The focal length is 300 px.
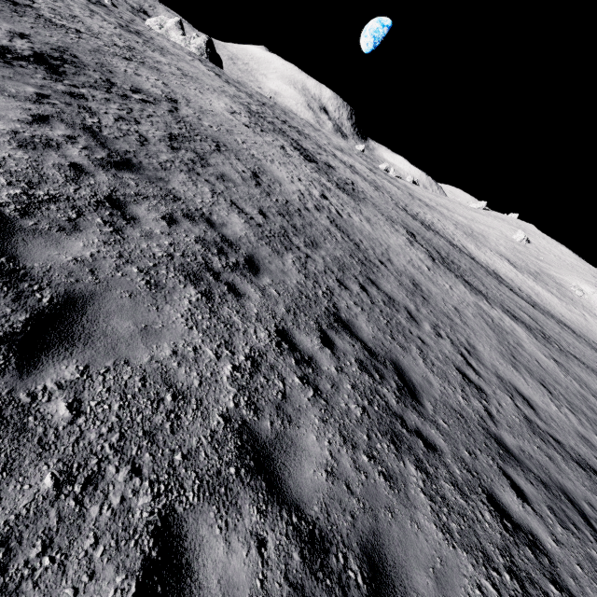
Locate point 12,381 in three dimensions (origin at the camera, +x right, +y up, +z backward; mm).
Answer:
(-2338, -683, -2441)

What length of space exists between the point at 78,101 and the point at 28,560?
11.9 m

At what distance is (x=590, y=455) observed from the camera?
8.35m

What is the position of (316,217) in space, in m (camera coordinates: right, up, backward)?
(0.81, 3.57, -13.21)

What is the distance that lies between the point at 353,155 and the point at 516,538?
285 feet

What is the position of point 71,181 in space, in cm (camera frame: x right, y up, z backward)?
(-412, 212, -542)

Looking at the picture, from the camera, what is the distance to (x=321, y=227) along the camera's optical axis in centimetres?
1245

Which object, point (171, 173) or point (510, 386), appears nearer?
point (171, 173)

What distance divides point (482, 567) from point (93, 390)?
183 inches

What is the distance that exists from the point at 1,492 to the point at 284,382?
2.80m

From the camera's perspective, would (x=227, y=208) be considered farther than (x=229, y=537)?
Yes

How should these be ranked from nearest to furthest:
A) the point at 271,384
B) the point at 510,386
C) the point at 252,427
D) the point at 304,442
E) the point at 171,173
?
1. the point at 252,427
2. the point at 304,442
3. the point at 271,384
4. the point at 171,173
5. the point at 510,386

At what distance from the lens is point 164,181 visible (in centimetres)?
789

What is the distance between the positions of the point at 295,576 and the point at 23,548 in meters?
1.88

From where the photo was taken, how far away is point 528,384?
1047cm

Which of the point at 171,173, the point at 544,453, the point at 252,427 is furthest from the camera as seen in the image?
the point at 171,173

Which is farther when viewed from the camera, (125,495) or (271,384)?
(271,384)

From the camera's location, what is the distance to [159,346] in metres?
3.51

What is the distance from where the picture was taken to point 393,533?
3170mm

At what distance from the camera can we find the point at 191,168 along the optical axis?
982 cm

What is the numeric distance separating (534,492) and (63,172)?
10.4 meters

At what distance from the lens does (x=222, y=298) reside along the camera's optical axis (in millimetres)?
5004

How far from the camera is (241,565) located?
7.43 ft
